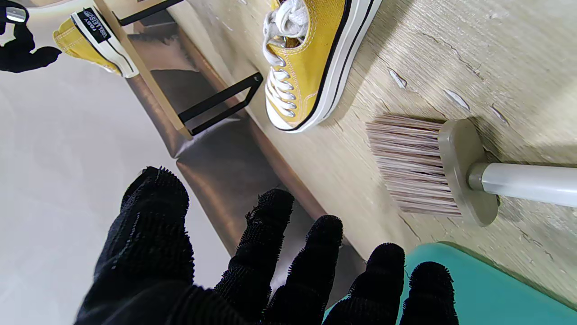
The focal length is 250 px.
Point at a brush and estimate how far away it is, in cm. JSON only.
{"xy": [433, 171], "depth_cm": 16.9}
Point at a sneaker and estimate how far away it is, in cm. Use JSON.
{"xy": [306, 67], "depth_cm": 18.7}
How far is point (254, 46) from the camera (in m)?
0.369
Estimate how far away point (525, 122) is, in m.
0.123
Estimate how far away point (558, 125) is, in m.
0.113
